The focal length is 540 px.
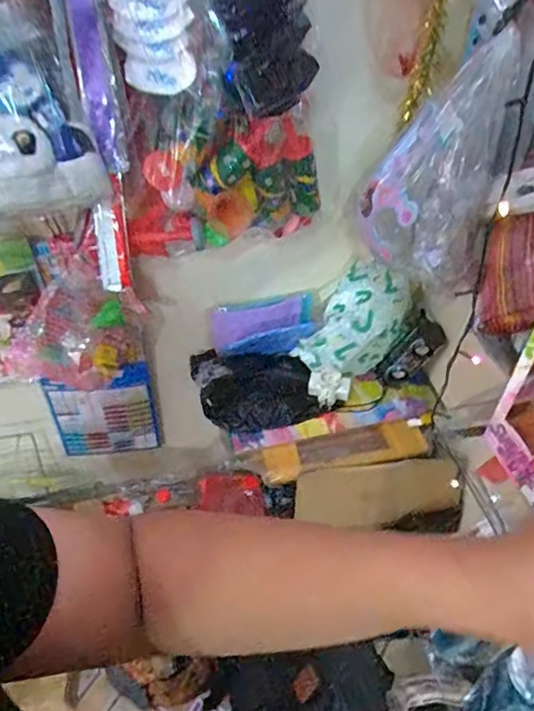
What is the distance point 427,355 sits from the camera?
1.168 metres

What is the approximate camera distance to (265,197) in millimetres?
925

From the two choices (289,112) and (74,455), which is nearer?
(289,112)

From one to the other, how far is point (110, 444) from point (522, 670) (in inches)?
45.83

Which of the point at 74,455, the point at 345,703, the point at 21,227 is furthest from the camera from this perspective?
the point at 74,455

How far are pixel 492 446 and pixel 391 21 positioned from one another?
693 millimetres

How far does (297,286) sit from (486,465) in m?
0.687

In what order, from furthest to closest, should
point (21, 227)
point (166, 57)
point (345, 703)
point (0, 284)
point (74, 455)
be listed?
1. point (74, 455)
2. point (345, 703)
3. point (0, 284)
4. point (21, 227)
5. point (166, 57)

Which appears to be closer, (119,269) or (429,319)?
(119,269)

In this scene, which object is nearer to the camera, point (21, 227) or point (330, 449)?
point (21, 227)

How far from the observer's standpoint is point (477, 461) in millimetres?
652

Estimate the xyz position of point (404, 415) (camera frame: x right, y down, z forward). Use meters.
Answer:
(0.311, 0.136, 1.233)

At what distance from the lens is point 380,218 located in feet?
2.832

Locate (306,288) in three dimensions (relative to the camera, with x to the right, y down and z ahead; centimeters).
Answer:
(9.1, -15.3, 123.8)

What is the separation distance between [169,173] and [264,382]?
0.568 m

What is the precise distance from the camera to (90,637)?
1.068ft

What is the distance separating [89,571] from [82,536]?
2.1 centimetres

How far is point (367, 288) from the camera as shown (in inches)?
46.87

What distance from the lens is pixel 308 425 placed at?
119.7 cm

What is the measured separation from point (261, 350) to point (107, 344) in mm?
351

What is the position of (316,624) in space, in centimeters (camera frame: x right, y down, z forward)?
(2.9, 15.8, 32.3)

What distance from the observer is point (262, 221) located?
0.969 meters

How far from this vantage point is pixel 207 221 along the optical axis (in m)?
0.909
